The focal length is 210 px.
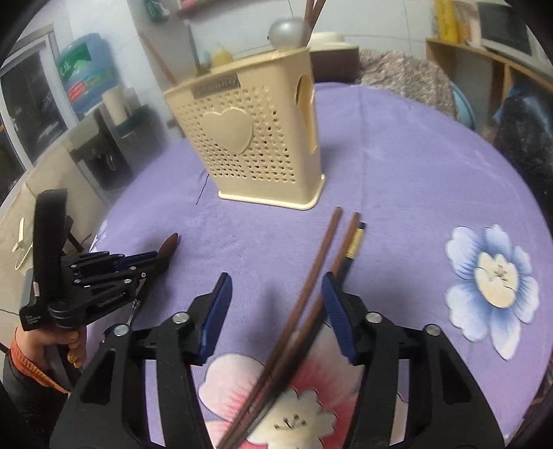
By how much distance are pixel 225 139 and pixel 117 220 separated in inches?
11.47

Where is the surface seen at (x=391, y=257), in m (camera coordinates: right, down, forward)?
(0.099, 0.030, 0.165)

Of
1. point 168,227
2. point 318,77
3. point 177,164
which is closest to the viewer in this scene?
point 168,227

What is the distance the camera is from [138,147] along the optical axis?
80.5 cm

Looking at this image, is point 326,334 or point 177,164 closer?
point 326,334

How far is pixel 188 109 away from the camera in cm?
17.0

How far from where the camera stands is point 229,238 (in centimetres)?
22.2

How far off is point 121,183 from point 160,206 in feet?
2.680

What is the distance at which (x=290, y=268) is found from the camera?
183mm

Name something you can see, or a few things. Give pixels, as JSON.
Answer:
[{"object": "water dispenser", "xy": [86, 86]}]

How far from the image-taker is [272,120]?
153mm

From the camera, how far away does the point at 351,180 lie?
0.778 feet

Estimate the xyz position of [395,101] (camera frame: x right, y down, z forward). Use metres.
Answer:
(0.258, -0.264, 0.356)

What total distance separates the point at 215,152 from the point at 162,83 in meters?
0.875

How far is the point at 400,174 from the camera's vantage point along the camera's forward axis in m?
0.224

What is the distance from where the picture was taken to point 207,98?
0.155 metres

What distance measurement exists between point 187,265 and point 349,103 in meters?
0.426

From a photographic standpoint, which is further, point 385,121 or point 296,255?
point 385,121
